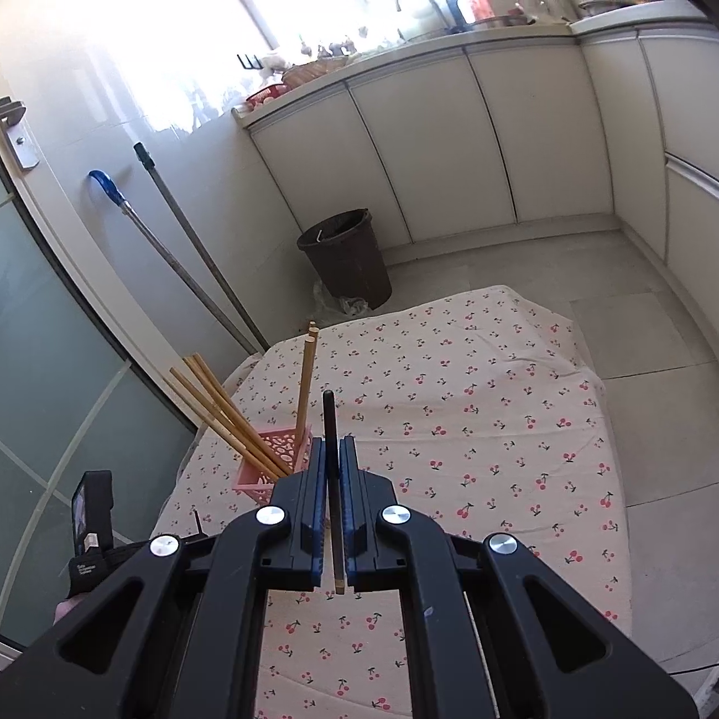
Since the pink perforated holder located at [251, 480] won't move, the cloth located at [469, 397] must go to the left in the image to meet it.
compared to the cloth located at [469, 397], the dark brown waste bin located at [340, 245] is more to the left in this shot.
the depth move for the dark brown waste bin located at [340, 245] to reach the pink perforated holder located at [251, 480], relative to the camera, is closer
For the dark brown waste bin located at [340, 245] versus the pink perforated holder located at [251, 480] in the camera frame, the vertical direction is up.
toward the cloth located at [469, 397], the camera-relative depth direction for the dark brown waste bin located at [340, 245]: closer
